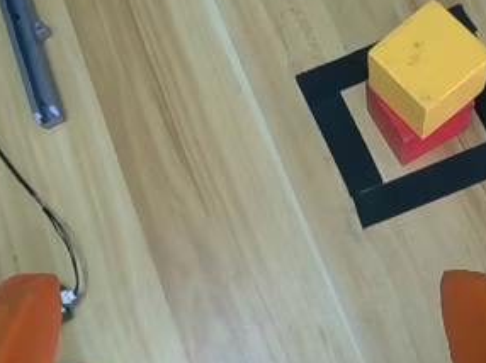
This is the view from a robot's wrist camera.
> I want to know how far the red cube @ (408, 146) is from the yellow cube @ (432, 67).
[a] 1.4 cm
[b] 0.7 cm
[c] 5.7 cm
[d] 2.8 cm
c
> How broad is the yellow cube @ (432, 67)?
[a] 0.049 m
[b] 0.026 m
a
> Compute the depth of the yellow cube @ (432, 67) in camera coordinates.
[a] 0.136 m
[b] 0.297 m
b
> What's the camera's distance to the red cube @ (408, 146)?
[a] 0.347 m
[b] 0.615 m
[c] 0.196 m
a
